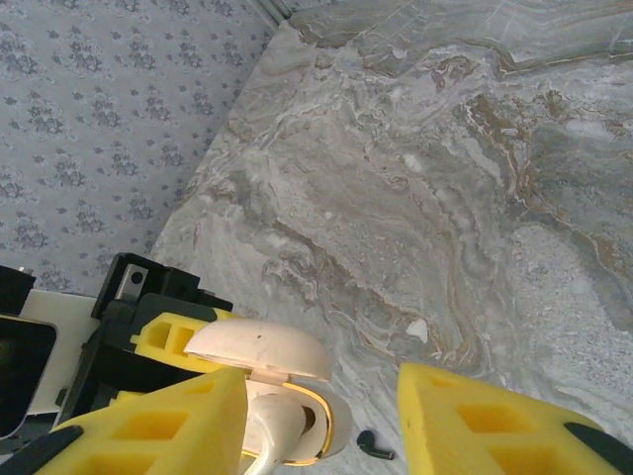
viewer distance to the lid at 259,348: 4.5 inches
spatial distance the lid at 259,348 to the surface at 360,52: 21.1 inches
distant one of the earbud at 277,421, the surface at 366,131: the surface at 366,131
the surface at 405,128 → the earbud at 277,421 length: 15.5 inches
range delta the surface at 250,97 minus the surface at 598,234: 16.2 inches
